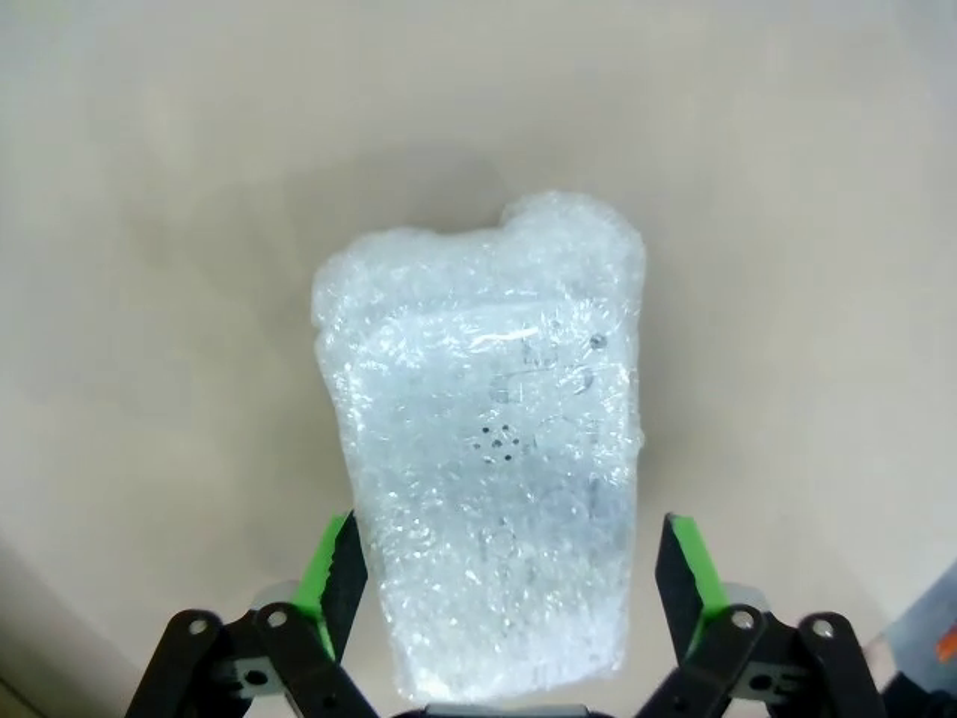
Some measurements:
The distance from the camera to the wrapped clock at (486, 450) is 0.133 m.
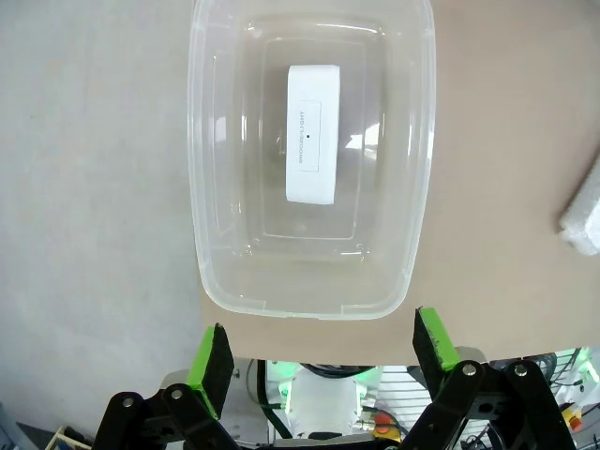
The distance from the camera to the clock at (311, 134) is 0.307 m.
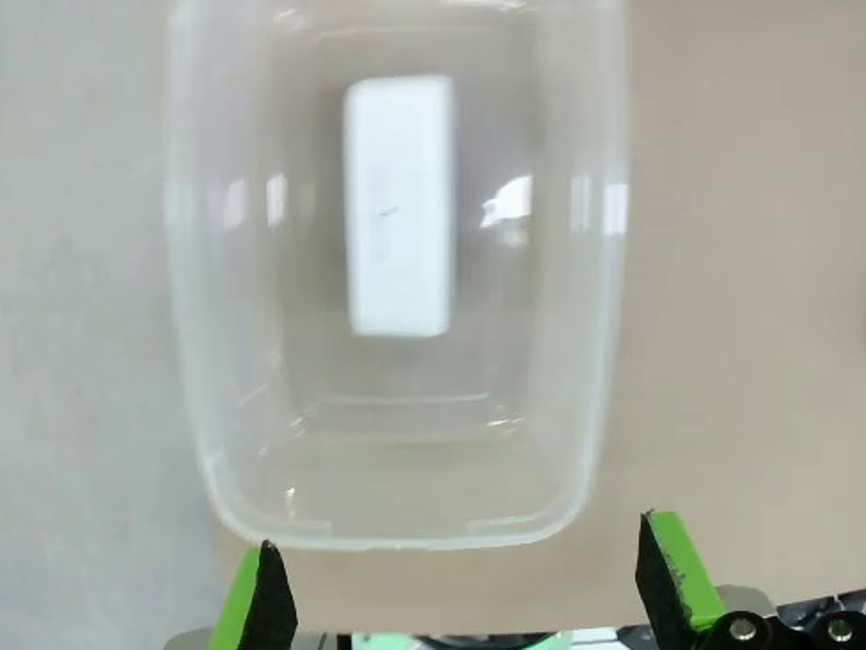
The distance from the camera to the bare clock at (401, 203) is 0.320 m.
